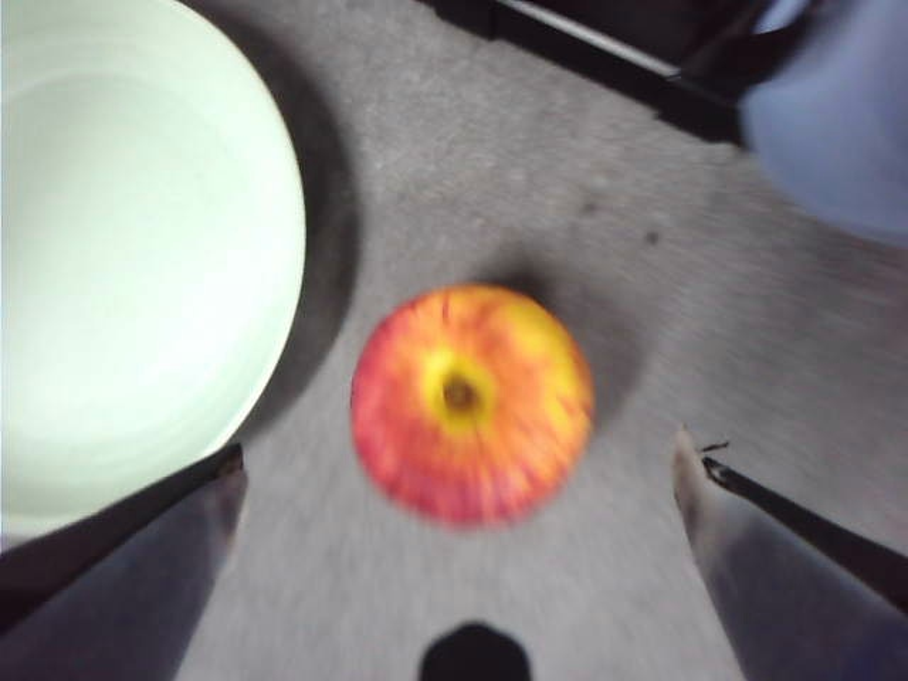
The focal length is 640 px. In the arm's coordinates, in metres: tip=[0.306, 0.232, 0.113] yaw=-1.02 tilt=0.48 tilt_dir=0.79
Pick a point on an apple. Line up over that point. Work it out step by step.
Apple: at (471, 400)
Where the gripper would land: (481, 448)
Offset right in the image ≈ -0.002 m
Offset up in the image ≈ 0.013 m
Image right, in the arm's axes = (cos(yaw), sin(yaw)) = (cos(-1.02), sin(-1.02)) = (0.523, -0.852)
Image up, in the arm's axes = (-sin(yaw), cos(yaw)) = (0.852, 0.523)
Move = offset right * image right + offset up * image up = -0.002 * (0.523, -0.852) + 0.013 * (0.852, 0.523) = (0.010, 0.009) m
Goal = tip + move = (0.306, 0.232) + (0.010, 0.009) = (0.316, 0.241) m
Distance to move = sqrt(0.010^2 + 0.009^2) = 0.013 m
Lined up before the move (within 0.02 m)? 0.013 < 0.02, so yes
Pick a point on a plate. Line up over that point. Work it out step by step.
Plate: at (156, 223)
Where the gripper would land: (481, 448)
Offset right in the image ≈ -0.130 m
Offset up in the image ≈ 0.079 m
Image right, in the arm's axes = (cos(yaw), sin(yaw)) = (cos(-1.02), sin(-1.02)) = (0.523, -0.852)
Image up, in the arm's axes = (-sin(yaw), cos(yaw)) = (0.852, 0.523)
Move = offset right * image right + offset up * image up = -0.130 * (0.523, -0.852) + 0.079 * (0.852, 0.523) = (-0.001, 0.152) m
Goal = tip + move = (0.306, 0.232) + (-0.001, 0.152) = (0.305, 0.384) m
Distance to move = sqrt((-0.001)^2 + 0.152^2) = 0.152 m
Lined up before the move (within 0.02 m)? 0.152 >= 0.02, so no
